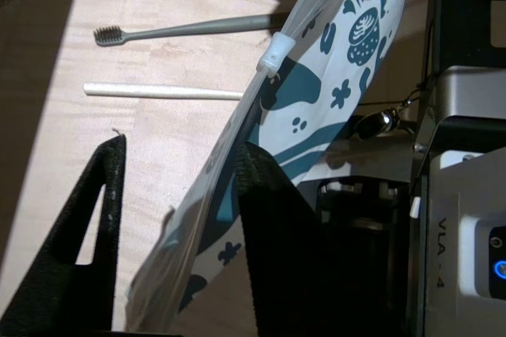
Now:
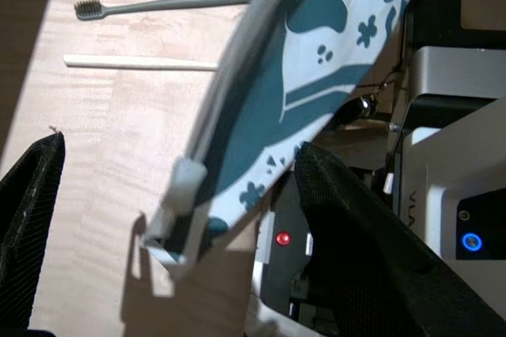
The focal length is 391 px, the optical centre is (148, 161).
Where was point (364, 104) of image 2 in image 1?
[386, 119]
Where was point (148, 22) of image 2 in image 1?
[170, 49]
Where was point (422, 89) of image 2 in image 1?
[450, 111]
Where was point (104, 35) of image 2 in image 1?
[125, 62]
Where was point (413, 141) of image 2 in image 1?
[442, 165]
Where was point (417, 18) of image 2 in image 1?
[444, 35]
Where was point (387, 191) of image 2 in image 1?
[413, 215]
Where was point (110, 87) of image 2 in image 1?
[132, 116]
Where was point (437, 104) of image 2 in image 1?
[466, 126]
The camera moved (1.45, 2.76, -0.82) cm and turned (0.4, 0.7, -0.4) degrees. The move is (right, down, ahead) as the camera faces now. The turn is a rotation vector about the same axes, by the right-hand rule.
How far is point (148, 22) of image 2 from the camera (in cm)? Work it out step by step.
In image 1: (170, 49)
Lens distortion: small
Corrected for the turn = (170, 49) rotated by (-0.4, -0.7, 0.4) degrees = (166, 52)
Shift in y = 52 - 22 = 30 px
Pixels from centre = 52 - 161 = -109 px
Depth = (focal length * move down - pixels from centre * move ahead) / shift = (391 * 2.76 - (-109) * (-0.82)) / 30 = (1079.16 - 89.38) / 30 = 989.78 / 30 = 33.0 cm
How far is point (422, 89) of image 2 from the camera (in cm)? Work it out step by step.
In image 1: (450, 111)
Lens distortion: small
Corrected for the turn = (450, 111) rotated by (-0.4, -0.7, 0.4) degrees = (443, 116)
Shift in y = 116 - 89 = 27 px
Pixels from centre = 116 - 161 = -45 px
Depth = (focal length * move down - pixels from centre * move ahead) / shift = (391 * 2.76 - (-45) * (-0.82)) / 27 = (1079.16 - 36.9) / 27 = 1042.26 / 27 = 38.6 cm
